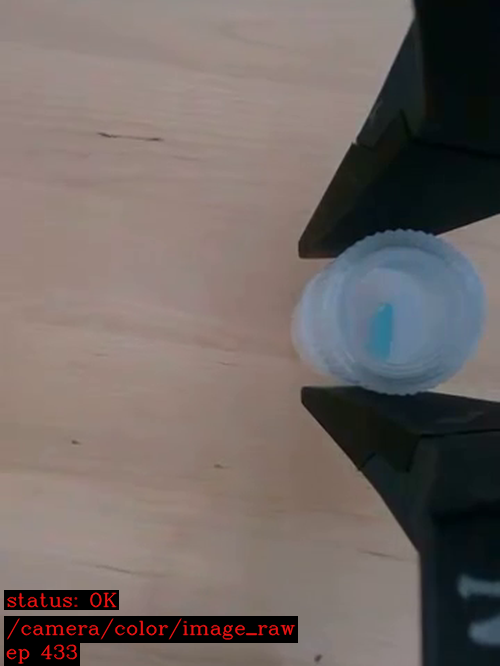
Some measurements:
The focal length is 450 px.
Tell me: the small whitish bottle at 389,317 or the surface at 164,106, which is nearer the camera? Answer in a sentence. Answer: The small whitish bottle at 389,317 is the nearer one.
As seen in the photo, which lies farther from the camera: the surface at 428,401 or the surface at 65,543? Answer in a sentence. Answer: The surface at 65,543 is further.
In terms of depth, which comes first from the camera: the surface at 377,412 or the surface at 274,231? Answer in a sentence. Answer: The surface at 377,412 is in front.
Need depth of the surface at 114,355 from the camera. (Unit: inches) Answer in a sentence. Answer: The depth is 6 inches.
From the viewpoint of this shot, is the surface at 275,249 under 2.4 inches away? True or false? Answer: false
